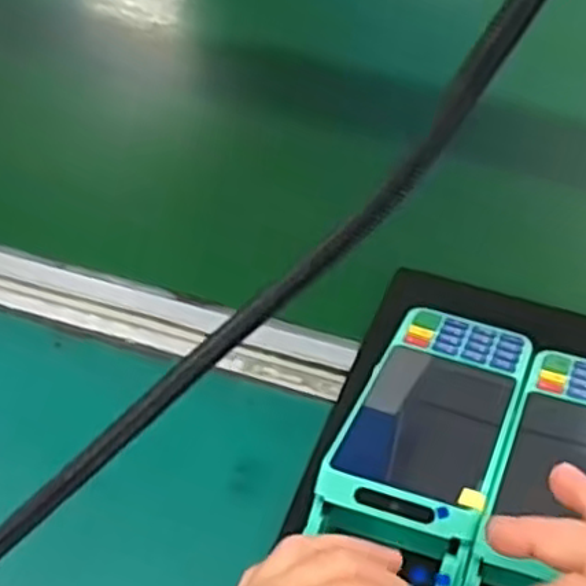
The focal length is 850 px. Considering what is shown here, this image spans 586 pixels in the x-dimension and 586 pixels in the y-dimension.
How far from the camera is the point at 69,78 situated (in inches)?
80.48

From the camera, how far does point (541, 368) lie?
43.8 centimetres

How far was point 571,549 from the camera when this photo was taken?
10.24 inches

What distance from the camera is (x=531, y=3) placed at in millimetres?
144

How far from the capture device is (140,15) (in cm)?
203.0

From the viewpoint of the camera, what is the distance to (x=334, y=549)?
318 millimetres

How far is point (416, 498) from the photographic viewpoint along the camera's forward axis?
360mm

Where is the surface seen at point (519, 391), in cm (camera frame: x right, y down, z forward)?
(11.8, 5.2, 42.5)

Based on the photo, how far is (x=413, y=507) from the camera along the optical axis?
36.0 cm

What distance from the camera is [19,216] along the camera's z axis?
200.3 cm
